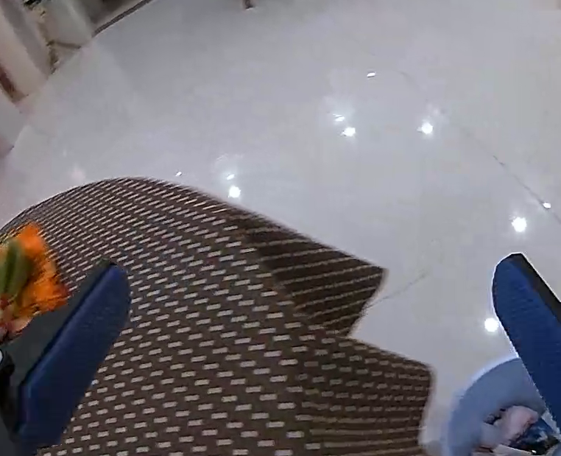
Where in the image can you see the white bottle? not in frame
